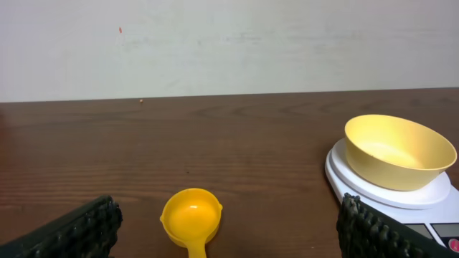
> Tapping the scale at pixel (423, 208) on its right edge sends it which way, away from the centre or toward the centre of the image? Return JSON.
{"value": "toward the centre"}
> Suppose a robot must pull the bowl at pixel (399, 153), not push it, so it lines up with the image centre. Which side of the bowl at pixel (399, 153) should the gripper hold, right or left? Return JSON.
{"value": "left"}
